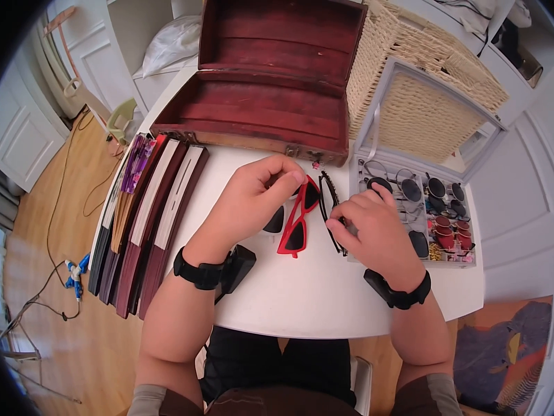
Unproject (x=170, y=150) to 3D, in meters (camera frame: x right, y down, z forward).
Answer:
(-0.189, -0.101, 0.333)

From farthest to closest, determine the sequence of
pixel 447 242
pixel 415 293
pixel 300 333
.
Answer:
pixel 447 242, pixel 300 333, pixel 415 293

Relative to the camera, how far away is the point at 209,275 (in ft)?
0.770

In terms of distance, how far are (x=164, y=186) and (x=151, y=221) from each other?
6.3 cm

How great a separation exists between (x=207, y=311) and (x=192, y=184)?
216 millimetres

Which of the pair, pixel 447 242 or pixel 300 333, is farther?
pixel 447 242

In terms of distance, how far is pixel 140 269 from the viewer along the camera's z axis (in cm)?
29.2

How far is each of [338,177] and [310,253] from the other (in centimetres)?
15.6

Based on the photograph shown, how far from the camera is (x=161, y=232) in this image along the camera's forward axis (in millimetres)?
321

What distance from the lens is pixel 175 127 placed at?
34.3cm

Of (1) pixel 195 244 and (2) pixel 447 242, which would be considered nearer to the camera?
(1) pixel 195 244

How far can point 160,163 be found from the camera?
326 mm

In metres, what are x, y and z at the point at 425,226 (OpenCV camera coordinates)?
(0.282, 0.033, 0.334)

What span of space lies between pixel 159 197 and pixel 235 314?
22.7 cm

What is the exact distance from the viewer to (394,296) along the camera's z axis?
243 mm

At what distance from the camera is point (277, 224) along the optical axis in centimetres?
34.6

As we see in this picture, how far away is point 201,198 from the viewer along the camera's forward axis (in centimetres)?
36.4

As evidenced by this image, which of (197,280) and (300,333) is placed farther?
(300,333)

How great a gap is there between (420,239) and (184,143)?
467 millimetres

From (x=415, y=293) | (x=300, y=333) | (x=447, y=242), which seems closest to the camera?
(x=415, y=293)

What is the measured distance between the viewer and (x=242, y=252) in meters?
0.284

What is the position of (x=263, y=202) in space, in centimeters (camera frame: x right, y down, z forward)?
(-1.4, -0.6, 22.9)

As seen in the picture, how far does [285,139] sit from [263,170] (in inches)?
4.77
